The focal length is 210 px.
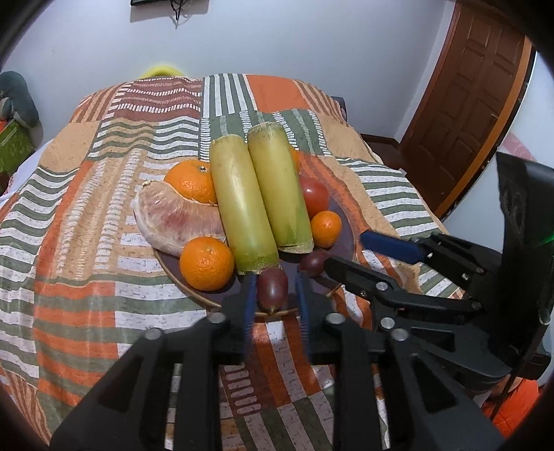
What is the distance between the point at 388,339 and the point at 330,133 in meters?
0.39

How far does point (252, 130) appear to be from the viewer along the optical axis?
6.69 inches

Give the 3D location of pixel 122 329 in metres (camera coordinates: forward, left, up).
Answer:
(0.110, 0.114, -0.077)

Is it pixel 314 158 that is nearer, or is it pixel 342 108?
pixel 314 158

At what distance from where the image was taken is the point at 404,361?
4.9 cm

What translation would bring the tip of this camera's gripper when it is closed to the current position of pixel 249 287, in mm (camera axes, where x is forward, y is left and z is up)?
(-28, 14, 3)

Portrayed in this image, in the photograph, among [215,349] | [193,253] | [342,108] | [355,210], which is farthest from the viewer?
[342,108]

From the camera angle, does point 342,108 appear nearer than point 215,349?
No

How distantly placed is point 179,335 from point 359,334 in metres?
0.07

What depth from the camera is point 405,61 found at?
1143 millimetres

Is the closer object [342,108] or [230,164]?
[230,164]

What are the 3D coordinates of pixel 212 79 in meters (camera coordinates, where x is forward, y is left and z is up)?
(0.408, 0.158, 0.347)

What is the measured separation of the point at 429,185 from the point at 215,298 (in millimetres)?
2099

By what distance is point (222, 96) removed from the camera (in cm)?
37.9

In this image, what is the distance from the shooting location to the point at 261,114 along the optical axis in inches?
13.95

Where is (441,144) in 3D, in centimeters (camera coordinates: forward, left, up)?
(138.4, -146.0, 70.3)

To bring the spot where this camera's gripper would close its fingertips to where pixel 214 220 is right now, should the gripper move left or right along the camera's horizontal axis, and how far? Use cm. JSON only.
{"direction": "left", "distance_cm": 4.9}

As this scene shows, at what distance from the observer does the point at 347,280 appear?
12.4cm

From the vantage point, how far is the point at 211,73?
0.93 meters

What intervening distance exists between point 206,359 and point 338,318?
0.171 ft

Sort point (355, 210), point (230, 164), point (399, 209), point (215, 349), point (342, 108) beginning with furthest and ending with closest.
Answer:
1. point (342, 108)
2. point (399, 209)
3. point (355, 210)
4. point (230, 164)
5. point (215, 349)

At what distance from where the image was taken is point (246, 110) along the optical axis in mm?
348

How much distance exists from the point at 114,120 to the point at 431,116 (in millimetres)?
2182

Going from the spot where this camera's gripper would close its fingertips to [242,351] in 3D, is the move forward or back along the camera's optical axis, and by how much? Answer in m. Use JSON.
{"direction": "back", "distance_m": 0.066}

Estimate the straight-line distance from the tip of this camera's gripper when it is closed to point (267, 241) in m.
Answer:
0.03

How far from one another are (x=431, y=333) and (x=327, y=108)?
473mm

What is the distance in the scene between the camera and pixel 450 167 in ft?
4.46
